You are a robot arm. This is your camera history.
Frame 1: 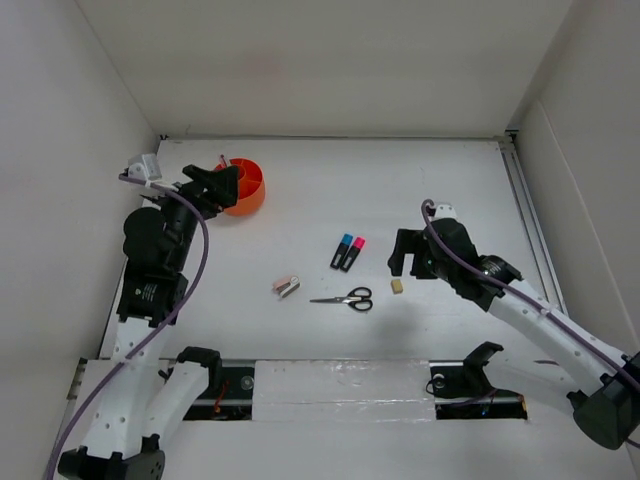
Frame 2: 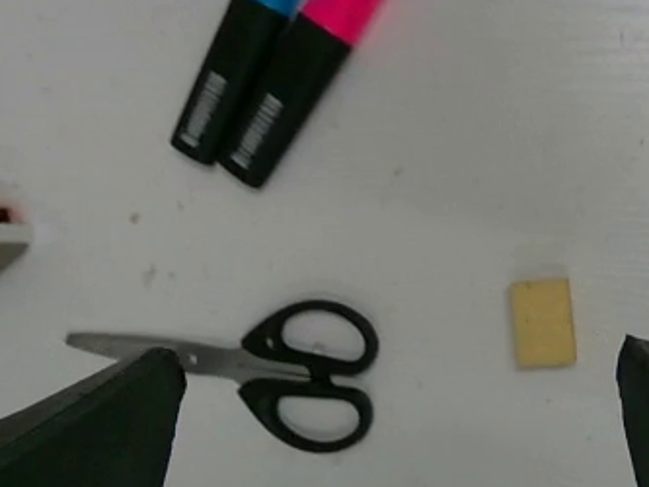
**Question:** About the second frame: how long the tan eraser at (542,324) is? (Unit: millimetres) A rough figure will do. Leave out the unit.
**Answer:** 33

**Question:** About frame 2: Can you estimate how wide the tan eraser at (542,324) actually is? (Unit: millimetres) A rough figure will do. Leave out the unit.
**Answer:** 23

